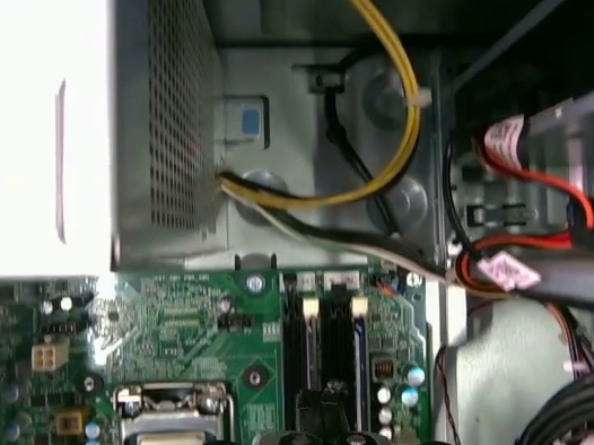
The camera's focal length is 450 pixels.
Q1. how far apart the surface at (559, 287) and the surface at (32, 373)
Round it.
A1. approx. 0.21 metres

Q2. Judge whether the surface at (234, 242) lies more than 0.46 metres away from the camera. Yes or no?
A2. no

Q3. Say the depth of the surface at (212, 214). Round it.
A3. approx. 0.17 metres

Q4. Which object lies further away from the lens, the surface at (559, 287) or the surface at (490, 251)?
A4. the surface at (490, 251)

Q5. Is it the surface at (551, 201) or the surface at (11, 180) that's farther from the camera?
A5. the surface at (551, 201)

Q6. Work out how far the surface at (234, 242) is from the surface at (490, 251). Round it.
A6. approx. 0.11 metres

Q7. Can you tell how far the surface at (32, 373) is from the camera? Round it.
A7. approx. 0.19 metres

